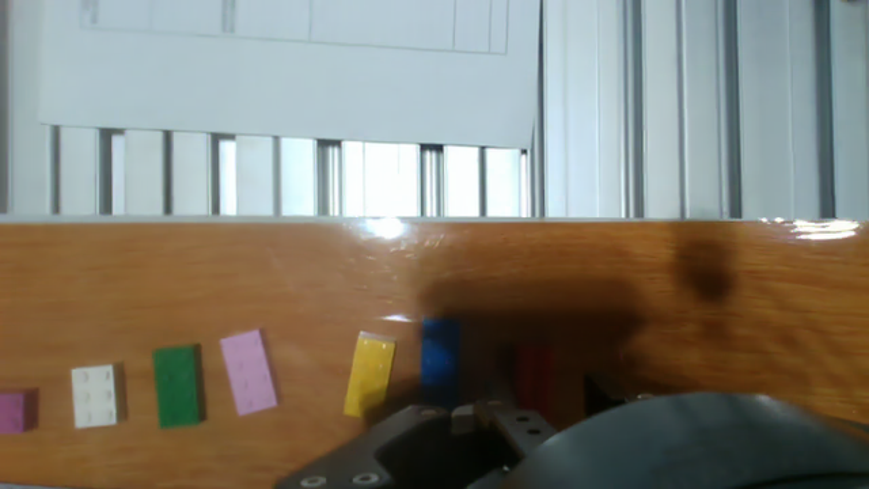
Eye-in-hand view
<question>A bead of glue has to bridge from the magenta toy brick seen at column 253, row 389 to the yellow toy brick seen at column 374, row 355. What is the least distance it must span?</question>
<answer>Approximately 2.8 centimetres.</answer>
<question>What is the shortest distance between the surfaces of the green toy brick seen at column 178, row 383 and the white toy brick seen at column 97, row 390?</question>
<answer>Approximately 1.5 centimetres.</answer>
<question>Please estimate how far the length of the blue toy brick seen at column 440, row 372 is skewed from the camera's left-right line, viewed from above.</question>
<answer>Approximately 90°.</answer>
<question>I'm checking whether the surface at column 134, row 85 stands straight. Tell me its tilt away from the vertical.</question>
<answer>Approximately 88°.</answer>
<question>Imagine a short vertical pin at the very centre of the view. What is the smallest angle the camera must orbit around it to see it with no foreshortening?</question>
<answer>Approximately 86°.</answer>
